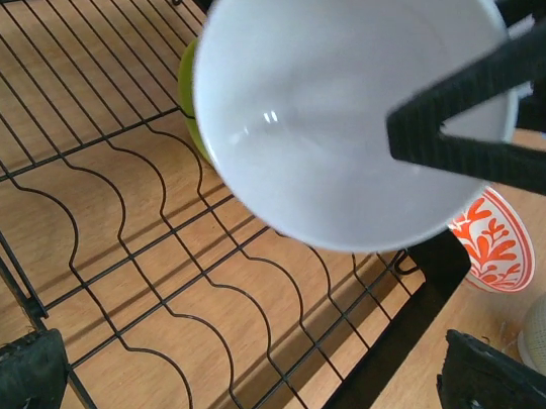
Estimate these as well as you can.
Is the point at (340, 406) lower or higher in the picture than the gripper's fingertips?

Lower.

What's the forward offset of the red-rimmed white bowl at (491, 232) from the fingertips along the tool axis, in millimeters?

284 millimeters.

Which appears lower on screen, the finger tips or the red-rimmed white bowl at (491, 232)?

The finger tips.

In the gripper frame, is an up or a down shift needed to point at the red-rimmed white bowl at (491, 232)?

Down.

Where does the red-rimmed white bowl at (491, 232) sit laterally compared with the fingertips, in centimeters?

Right 24.3 centimeters.

